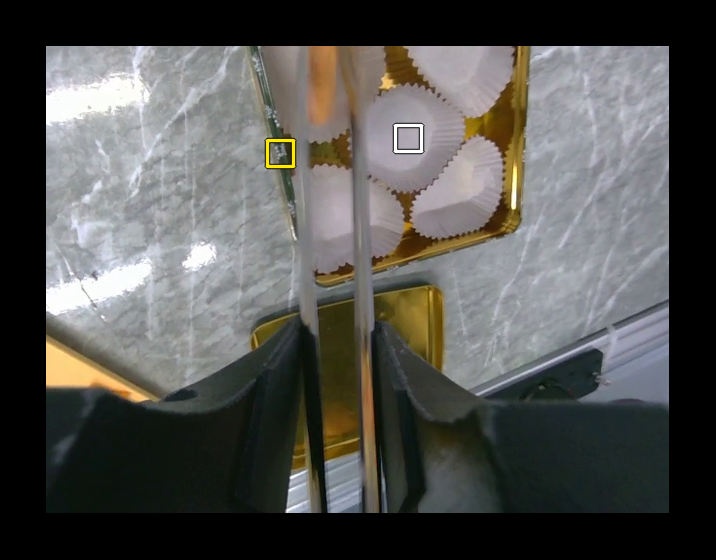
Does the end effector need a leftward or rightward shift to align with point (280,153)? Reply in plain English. Hmm, left.
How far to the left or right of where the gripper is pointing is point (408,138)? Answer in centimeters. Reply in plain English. Just about 4 cm to the right.
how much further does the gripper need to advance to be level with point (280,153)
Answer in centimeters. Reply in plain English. 15 cm more.
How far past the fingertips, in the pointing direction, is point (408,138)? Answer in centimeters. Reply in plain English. 17 cm along the approach axis.
